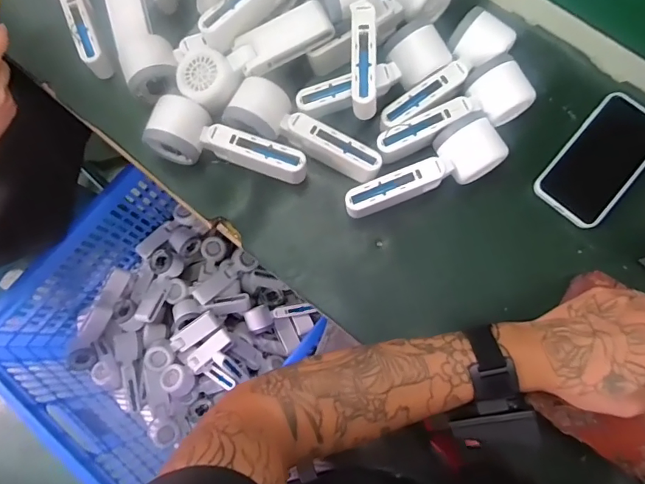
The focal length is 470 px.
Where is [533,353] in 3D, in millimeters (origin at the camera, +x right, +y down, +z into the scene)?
(166, 88, 372)

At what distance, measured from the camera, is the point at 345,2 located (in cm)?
46.9

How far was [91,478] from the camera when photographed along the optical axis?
0.723 m

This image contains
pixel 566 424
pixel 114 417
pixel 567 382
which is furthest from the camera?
pixel 114 417

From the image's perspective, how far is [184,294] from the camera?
101.7 cm

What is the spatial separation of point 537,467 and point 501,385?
140mm

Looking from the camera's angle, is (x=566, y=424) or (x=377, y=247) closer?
(x=566, y=424)

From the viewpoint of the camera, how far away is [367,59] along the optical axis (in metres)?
0.438

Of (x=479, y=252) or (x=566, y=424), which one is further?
(x=479, y=252)

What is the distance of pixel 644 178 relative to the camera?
49.1 cm

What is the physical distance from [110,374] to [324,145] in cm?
75.9

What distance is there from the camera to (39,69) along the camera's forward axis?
531 mm

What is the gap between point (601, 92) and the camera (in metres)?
0.507

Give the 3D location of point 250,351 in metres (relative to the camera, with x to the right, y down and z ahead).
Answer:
(-0.157, 0.239, 1.029)

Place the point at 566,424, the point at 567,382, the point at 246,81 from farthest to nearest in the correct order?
the point at 246,81 → the point at 566,424 → the point at 567,382

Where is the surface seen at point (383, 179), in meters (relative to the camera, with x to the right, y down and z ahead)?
(0.060, -0.061, 0.466)

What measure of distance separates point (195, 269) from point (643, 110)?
89.8cm

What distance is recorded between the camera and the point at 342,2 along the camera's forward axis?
0.470 meters

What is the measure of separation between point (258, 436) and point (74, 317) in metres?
0.823

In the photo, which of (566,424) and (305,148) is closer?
(566,424)

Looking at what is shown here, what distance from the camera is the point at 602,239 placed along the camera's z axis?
48.1 centimetres

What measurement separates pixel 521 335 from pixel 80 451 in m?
0.712

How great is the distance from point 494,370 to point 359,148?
0.239 metres
